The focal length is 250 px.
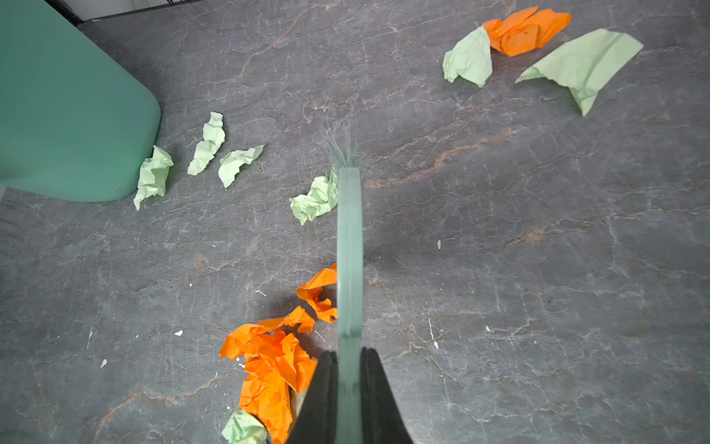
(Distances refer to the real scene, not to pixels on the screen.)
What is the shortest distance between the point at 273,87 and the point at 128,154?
0.740 ft

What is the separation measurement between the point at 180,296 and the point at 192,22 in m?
0.450

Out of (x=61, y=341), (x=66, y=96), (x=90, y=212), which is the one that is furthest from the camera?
(x=90, y=212)

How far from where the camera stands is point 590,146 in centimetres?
24.1

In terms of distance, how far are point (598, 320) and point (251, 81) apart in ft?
1.576

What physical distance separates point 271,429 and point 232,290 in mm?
142

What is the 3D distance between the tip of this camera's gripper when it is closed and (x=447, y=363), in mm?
178

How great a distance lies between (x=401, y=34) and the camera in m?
0.328

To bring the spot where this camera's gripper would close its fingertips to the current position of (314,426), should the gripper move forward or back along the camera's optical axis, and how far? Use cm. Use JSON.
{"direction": "back", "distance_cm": 3.4}

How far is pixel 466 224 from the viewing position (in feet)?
0.826

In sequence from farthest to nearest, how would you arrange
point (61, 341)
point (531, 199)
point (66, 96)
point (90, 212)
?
point (90, 212) > point (61, 341) > point (66, 96) > point (531, 199)

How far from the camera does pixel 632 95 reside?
0.243 metres

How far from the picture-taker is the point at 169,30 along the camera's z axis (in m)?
0.458

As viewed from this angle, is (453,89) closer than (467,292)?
No

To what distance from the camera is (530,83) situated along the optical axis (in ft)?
0.890

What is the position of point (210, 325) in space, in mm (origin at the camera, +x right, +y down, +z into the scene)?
(-163, 116, 296)

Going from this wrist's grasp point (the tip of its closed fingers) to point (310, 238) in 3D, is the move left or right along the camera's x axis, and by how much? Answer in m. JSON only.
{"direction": "left", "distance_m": 0.042}

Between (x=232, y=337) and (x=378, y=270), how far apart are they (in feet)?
0.523

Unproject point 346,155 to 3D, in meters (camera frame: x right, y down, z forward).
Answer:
(-0.001, -0.075, 0.305)

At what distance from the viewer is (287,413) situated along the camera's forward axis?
23.9 cm

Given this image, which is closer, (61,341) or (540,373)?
(540,373)

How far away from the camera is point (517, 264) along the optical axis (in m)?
0.233

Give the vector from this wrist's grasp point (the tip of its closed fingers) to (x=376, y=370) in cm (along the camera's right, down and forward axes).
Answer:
(1.1, -0.6, -1.5)

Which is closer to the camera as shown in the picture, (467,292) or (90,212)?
(467,292)

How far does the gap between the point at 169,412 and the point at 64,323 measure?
0.726ft

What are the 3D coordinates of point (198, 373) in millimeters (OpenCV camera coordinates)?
(-171, 164, 285)

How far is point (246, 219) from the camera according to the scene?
0.319 m
